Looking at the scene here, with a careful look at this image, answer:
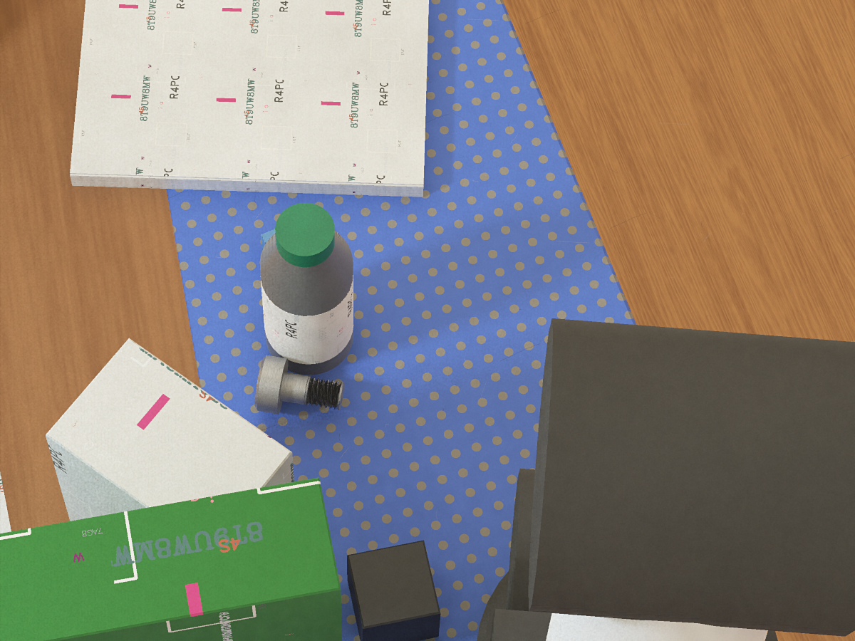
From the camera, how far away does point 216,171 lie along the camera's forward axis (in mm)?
1484

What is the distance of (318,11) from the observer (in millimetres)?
1528

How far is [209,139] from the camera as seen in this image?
4.896 ft

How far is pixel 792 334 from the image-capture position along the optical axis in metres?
2.13

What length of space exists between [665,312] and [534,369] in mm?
694

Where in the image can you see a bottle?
(307,290)

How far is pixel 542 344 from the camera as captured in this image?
1460 millimetres

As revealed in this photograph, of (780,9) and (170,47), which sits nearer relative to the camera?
(170,47)

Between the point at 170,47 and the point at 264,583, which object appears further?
the point at 170,47

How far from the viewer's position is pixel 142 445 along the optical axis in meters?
1.26

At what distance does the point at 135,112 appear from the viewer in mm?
1498

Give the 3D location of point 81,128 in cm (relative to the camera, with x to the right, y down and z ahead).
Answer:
(-19.4, -10.8, 149.3)

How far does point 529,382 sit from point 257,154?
0.20 meters

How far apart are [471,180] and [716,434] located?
0.58m

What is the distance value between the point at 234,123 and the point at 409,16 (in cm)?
12.1

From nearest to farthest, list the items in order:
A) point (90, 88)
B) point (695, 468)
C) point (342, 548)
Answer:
point (695, 468) → point (342, 548) → point (90, 88)

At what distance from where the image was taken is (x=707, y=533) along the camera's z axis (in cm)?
94.2

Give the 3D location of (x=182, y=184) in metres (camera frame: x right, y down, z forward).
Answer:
(-0.137, -0.076, 1.489)
